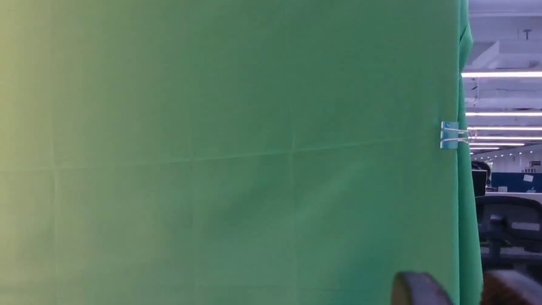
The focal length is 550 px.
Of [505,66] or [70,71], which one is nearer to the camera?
[70,71]

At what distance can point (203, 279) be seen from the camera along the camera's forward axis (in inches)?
27.69

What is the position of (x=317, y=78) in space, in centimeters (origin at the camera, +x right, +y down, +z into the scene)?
(5.7, -9.0, 67.9)

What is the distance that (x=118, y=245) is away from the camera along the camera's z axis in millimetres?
719

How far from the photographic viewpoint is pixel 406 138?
663mm

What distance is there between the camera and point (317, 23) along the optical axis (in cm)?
67.8

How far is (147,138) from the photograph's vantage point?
28.05 inches

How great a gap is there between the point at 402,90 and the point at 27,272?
546 millimetres

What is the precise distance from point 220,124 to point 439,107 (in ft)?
0.874

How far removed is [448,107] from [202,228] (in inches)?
13.23

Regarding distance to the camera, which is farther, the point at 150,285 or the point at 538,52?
the point at 538,52

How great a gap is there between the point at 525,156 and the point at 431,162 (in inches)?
241.49

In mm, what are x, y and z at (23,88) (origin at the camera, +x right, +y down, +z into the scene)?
(-331, -86, 737)

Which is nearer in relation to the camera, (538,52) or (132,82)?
(132,82)

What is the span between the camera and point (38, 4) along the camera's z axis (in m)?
0.733

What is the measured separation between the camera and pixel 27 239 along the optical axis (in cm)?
73.8

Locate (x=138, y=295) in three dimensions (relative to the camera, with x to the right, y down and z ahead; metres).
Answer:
(-0.174, 0.188, 0.715)

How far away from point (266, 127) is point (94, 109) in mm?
229

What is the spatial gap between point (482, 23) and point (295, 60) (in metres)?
5.161

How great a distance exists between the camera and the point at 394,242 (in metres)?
0.666

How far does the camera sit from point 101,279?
72.2cm
